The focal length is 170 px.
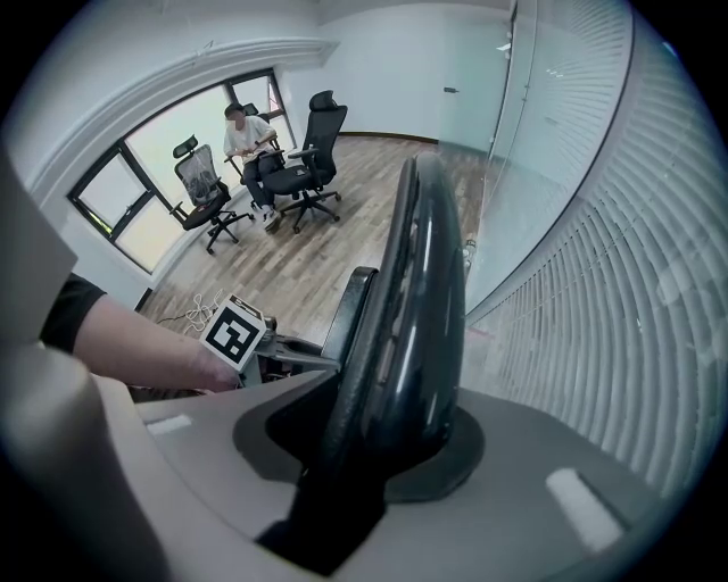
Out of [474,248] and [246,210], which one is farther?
[246,210]

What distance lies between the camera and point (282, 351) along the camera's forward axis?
8.53 inches

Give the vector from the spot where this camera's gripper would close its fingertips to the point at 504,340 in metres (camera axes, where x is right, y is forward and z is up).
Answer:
(0.465, 0.344, -0.110)

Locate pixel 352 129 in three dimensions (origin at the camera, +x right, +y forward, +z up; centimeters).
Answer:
(-21.8, 305.7, 362.9)

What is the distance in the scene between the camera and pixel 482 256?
1.02 meters

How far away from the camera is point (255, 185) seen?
1.56 metres

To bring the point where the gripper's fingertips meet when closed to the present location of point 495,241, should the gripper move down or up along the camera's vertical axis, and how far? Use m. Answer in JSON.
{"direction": "up", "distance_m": 0.335}

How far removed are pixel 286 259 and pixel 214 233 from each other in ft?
3.93

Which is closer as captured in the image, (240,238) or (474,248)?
(474,248)

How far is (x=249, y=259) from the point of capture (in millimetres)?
1536

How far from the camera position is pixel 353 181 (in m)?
2.02

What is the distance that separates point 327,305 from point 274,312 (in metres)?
0.41

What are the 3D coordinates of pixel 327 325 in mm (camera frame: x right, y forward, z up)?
(-227, 1101, -235)

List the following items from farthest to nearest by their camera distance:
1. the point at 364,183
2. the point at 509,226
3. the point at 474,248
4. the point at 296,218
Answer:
1. the point at 364,183
2. the point at 296,218
3. the point at 474,248
4. the point at 509,226

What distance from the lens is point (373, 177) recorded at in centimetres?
201.7

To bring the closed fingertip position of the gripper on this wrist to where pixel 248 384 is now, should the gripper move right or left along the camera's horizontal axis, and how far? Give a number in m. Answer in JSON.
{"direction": "left", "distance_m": 0.137}

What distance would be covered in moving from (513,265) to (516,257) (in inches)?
1.28

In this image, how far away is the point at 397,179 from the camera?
1944 mm

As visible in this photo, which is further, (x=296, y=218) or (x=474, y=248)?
(x=296, y=218)

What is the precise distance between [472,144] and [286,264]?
11.834 feet

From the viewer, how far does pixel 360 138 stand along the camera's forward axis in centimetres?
303.3

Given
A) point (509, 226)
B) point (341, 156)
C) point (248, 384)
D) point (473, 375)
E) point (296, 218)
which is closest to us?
point (248, 384)

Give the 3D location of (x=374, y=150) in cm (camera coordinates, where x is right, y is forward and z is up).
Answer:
(22.9, 255.2, 245.3)

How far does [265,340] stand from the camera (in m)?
0.21

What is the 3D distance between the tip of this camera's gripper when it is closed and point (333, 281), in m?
1.19

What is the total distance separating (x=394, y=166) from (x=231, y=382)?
110.55 inches

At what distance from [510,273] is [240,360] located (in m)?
0.80
